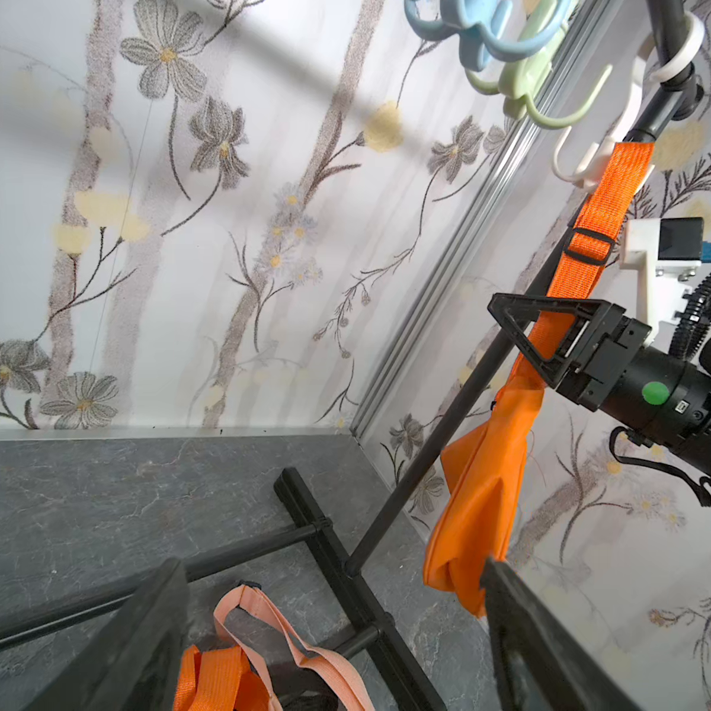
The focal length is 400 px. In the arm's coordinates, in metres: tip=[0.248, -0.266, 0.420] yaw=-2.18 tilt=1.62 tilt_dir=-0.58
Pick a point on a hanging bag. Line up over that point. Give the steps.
Hanging bag: at (476, 492)
Spot straight below the gripper: below the picture
Error right in the picture: about 0.173 m
Error up in the picture: about 0.193 m
Picture right, in the arm's axes = (cos(yaw), sin(yaw)) = (cos(-2.18), sin(-2.18)) = (-0.572, -0.820)
Picture up, in the arm's axes = (-sin(yaw), cos(yaw)) = (0.820, -0.572)
Move = error right * picture right + error up * picture up = 0.173 * (-0.572, -0.820) + 0.193 * (0.820, -0.572) = (0.059, -0.252) m
New position = tip + move = (0.248, -0.266) + (0.059, -0.252) = (0.307, -0.518) m
Distance to move = sqrt(0.059^2 + (-0.252)^2) = 0.259 m
Already lined up (within 0.02 m)? 0.259 >= 0.02, so no
